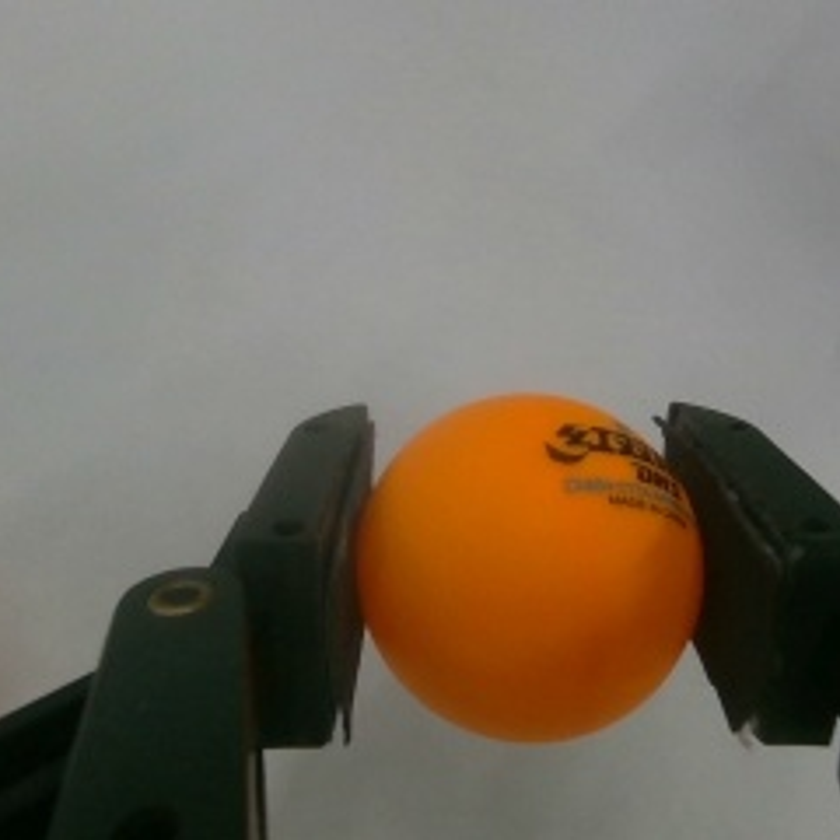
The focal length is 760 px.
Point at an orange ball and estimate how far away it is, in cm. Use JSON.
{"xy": [530, 544], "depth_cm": 6.8}
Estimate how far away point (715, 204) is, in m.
0.247
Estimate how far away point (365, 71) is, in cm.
23.2
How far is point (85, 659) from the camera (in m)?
0.139
